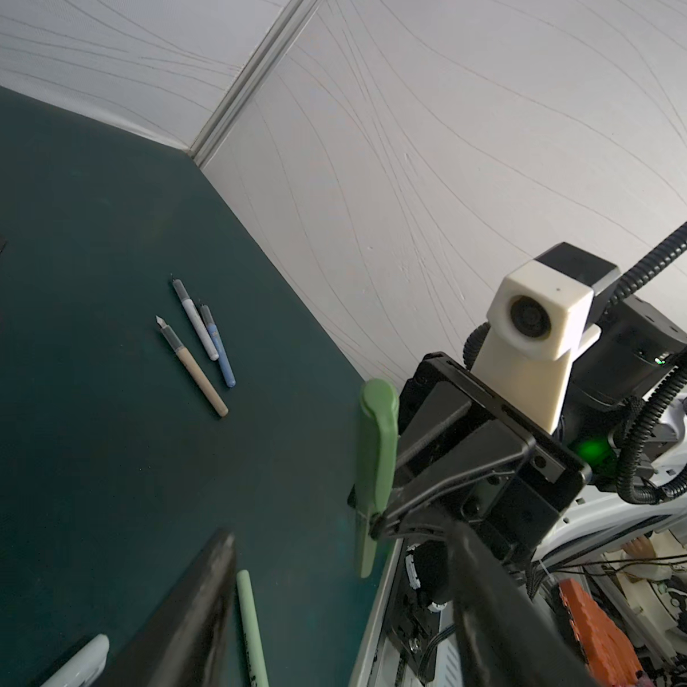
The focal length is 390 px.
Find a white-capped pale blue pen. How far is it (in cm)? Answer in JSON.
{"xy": [180, 289], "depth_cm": 47.4}
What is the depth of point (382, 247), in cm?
73.6
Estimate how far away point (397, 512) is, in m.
0.157
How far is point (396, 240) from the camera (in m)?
0.725
